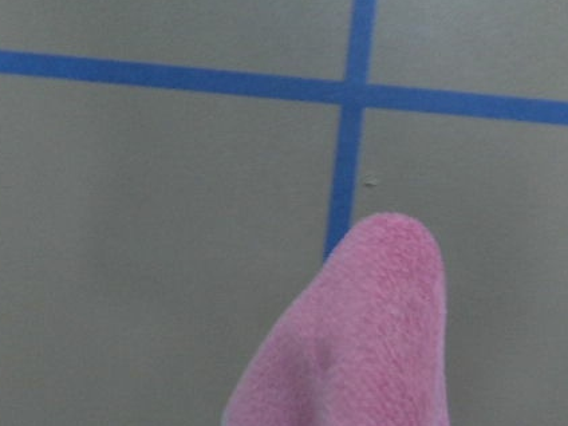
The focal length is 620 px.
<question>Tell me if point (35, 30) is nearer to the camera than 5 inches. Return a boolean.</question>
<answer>false</answer>
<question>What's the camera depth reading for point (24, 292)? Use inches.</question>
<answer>10.6</answer>
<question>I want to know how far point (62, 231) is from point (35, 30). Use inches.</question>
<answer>3.5</answer>
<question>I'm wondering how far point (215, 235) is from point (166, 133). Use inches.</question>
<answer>1.9</answer>
